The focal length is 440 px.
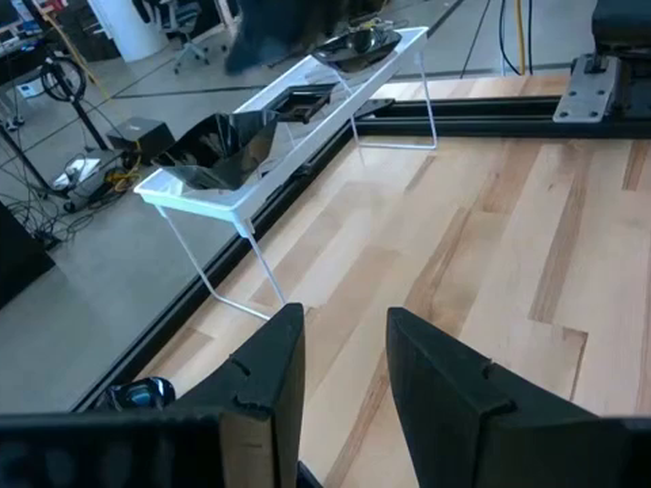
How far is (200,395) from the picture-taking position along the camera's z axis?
0.206 feet

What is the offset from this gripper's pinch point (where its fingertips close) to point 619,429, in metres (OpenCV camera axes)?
(0.019, -0.004, -0.071)

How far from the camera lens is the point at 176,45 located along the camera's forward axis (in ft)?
16.547

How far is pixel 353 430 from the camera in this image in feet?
1.083

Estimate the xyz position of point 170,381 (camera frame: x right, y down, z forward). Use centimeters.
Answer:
(-15.0, 13.3, 41.7)

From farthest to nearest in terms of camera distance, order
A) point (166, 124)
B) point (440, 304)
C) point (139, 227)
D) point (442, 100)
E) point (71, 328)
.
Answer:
point (166, 124)
point (139, 227)
point (71, 328)
point (442, 100)
point (440, 304)

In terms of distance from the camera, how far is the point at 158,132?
10.419ft

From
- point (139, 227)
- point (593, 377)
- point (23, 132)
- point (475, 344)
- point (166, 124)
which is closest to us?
point (593, 377)

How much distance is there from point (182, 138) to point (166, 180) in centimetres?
4.2

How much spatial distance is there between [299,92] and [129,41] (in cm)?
530.2

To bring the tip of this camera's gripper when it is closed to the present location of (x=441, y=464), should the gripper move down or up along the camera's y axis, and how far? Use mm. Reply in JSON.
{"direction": "down", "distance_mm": 17}

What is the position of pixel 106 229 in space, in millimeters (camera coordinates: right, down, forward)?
(-1359, -88, 2664)

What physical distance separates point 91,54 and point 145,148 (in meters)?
2.657

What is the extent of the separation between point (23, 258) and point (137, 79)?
113.79 inches

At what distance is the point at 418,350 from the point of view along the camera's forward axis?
8.3 cm

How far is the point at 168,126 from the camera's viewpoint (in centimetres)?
331.4

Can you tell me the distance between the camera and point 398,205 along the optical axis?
1.737 ft

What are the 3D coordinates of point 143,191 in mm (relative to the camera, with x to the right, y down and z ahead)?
(-165, -47, 390)

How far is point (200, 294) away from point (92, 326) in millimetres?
1770

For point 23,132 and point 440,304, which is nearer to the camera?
point 440,304

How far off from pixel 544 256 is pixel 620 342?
10.3 cm

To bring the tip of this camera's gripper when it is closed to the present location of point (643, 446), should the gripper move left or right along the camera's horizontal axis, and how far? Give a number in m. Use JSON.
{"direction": "right", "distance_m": 0.021}

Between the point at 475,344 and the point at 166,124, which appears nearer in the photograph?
the point at 475,344

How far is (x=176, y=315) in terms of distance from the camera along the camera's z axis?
46.6 cm

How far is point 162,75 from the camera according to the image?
4.594 m

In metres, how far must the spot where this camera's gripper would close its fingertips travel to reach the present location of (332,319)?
0.314
